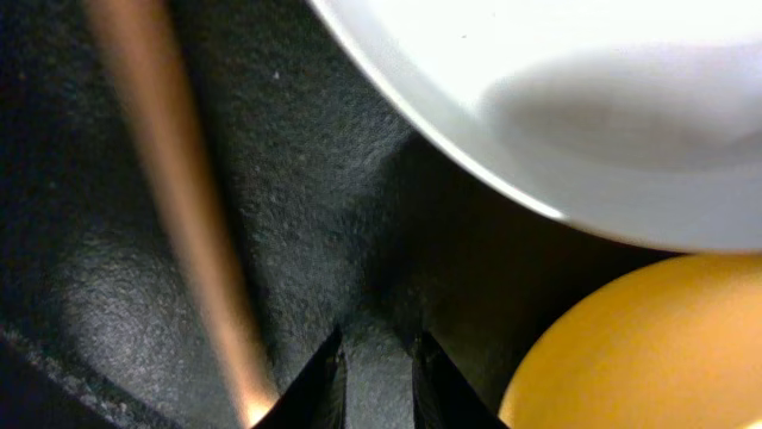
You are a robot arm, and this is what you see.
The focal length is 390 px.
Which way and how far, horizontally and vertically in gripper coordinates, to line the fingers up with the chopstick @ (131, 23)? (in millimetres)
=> left: 44 millimetres, up: 73 millimetres
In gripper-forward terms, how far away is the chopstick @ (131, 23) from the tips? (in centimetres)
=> around 0.6 centimetres
